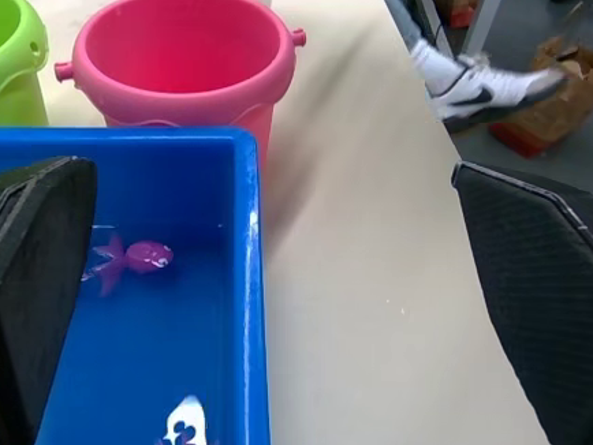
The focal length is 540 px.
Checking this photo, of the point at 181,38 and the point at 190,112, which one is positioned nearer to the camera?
the point at 190,112

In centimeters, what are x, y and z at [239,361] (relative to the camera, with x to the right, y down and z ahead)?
(-1.9, 4.6, 18.2)

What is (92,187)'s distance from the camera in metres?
0.10

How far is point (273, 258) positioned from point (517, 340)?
8.70 inches

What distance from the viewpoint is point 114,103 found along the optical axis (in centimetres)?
25.5

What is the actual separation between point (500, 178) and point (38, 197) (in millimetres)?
69

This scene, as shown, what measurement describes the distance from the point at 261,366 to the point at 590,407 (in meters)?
0.12

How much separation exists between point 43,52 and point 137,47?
5.6cm

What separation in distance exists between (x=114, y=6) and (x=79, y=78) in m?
0.06

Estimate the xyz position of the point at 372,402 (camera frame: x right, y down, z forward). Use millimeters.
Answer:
(34, 81, 255)

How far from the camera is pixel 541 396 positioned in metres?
0.08

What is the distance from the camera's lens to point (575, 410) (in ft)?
0.24

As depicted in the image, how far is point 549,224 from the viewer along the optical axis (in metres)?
0.08

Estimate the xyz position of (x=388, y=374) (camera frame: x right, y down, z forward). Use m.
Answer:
(0.043, 0.072, 0.266)

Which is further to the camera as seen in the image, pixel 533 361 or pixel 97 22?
pixel 97 22

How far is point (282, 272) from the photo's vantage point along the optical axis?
0.974 feet

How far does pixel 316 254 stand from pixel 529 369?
0.23 meters

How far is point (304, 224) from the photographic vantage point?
1.061 ft

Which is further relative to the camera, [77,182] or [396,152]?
[396,152]

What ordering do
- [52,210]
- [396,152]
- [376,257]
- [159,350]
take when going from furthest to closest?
[396,152] > [376,257] > [159,350] > [52,210]

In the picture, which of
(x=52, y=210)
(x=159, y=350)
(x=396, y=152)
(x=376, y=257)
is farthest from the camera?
(x=396, y=152)

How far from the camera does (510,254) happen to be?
0.09 meters

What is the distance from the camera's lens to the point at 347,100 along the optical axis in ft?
1.36
